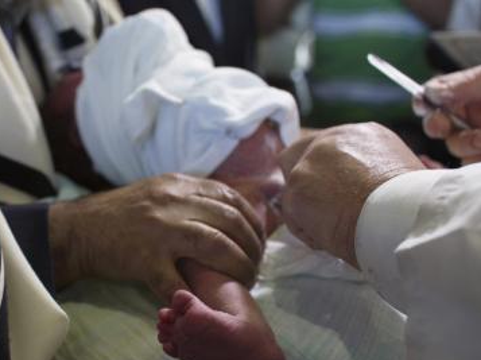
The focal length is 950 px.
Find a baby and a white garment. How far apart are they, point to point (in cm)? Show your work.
Baby: pixel (185, 136), depth ≈ 57.4 cm
White garment: pixel (167, 104), depth ≈ 57.7 cm
Difference in the image plane ≈ 2.3 cm
Depth difference = 57.7 - 57.4 = 0.3 cm
Distance = sqrt(difference in the image plane^2 + depth difference^2) = sqrt(2.3^2 + 0.3^2) = 2.3 cm
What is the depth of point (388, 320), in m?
0.490
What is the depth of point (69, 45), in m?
0.652
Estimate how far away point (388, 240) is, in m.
0.439
